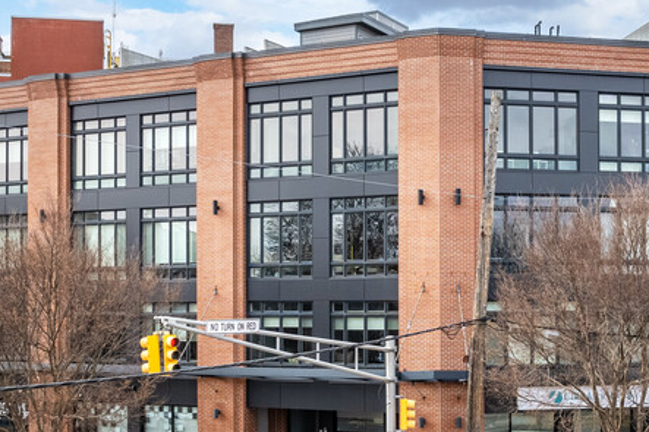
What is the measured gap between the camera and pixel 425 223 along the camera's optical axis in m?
27.3

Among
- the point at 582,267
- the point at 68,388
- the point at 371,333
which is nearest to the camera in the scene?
the point at 582,267

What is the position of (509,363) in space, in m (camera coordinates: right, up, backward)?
(4.74, -3.80, -22.78)

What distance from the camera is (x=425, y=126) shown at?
2750 cm

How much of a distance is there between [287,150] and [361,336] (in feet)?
22.2

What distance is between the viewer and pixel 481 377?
20108 millimetres

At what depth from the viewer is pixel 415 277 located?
89.7 feet

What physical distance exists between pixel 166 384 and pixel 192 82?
10542mm

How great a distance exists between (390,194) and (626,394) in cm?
1115

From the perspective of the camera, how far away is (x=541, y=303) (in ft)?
70.1

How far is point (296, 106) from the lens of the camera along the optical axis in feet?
102

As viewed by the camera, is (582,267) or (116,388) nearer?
(582,267)

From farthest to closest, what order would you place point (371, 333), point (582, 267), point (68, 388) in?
point (371, 333) → point (68, 388) → point (582, 267)

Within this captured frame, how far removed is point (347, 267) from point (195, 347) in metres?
6.97

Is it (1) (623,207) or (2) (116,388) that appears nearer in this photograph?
(1) (623,207)

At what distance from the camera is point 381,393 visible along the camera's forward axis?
1105 inches

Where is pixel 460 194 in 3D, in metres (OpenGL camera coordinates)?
(4.12, 0.68, -27.20)

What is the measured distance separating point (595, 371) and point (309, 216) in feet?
42.6

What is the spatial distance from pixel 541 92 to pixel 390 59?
15.9 ft

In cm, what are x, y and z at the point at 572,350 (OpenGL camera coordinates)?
(572, -311, -2029)

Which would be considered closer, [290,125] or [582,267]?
[582,267]

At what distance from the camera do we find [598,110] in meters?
28.2

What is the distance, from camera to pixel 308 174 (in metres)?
30.7
